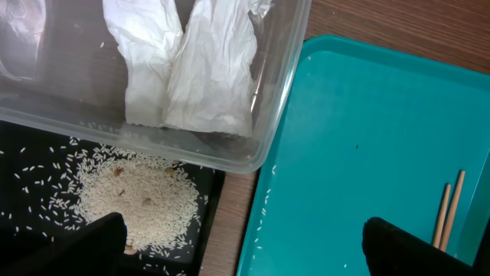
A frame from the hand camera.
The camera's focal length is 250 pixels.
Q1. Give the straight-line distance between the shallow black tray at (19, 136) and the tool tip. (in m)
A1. The gap is 0.31 m.

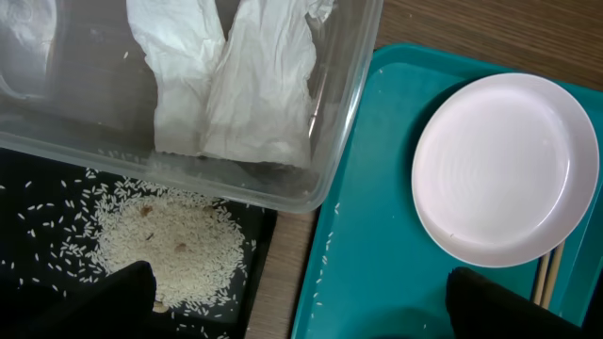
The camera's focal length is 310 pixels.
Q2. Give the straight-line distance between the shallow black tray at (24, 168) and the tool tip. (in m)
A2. The gap is 0.31 m.

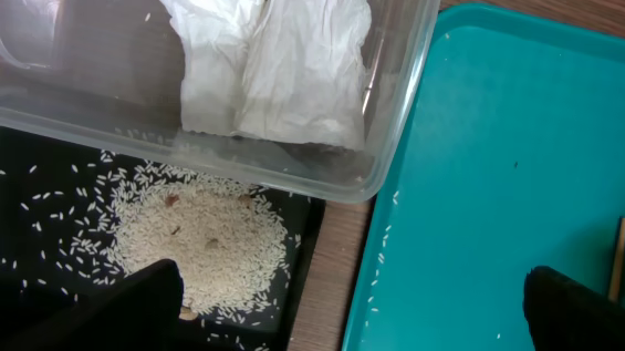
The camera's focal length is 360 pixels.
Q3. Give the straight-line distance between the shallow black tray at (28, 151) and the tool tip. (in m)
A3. The gap is 0.31 m.

